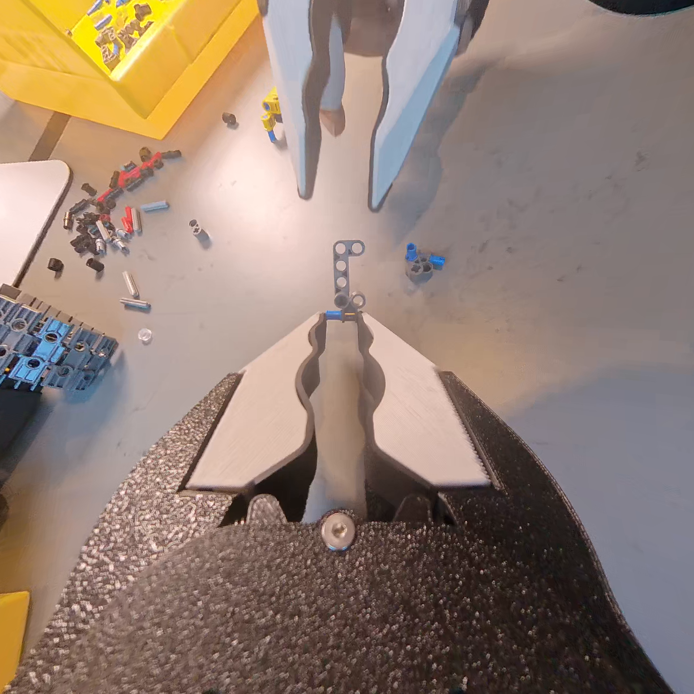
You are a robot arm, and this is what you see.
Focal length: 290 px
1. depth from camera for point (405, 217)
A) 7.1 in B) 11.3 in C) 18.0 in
A
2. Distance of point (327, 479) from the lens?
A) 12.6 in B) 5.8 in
B
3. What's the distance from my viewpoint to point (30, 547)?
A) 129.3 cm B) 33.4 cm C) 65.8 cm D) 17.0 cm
D
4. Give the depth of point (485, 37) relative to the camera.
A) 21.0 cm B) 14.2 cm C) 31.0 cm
A
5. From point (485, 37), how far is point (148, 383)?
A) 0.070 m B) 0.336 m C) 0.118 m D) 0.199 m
B
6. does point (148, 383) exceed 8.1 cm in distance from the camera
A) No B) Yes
B
